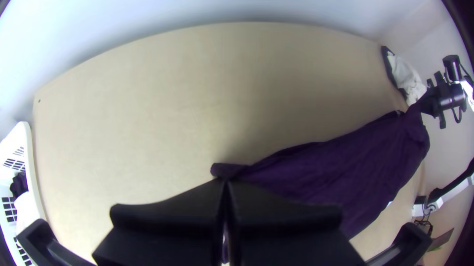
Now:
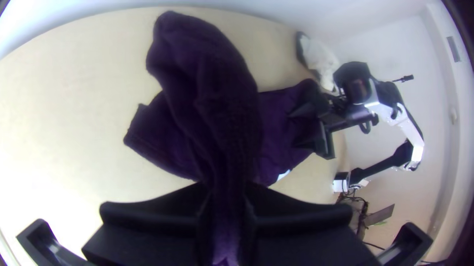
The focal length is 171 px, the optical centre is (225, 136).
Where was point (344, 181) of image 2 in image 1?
[423, 205]
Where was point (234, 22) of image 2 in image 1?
[337, 42]
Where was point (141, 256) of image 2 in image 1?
on the gripper
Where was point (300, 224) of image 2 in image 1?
on the gripper
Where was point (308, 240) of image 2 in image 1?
on the gripper
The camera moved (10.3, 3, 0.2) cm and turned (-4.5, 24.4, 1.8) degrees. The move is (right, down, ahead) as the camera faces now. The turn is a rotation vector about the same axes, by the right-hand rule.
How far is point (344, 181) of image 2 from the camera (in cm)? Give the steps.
Match in image 1: (423, 205)
Lens distortion: too large to triangulate
Depth by eye ≈ 52.3 cm
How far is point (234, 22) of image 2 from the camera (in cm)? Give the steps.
Match in image 1: (337, 42)
Lens distortion: too large to triangulate
Depth by eye ≈ 37.7 cm
